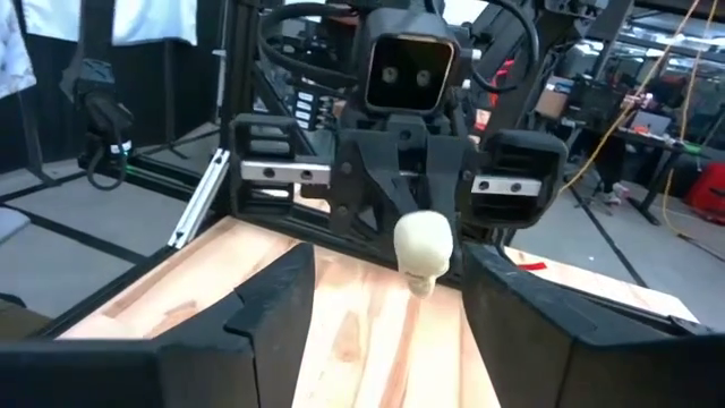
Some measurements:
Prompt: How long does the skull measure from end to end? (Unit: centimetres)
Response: That's around 3.5 centimetres.

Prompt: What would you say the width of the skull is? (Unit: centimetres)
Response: 2.1 centimetres

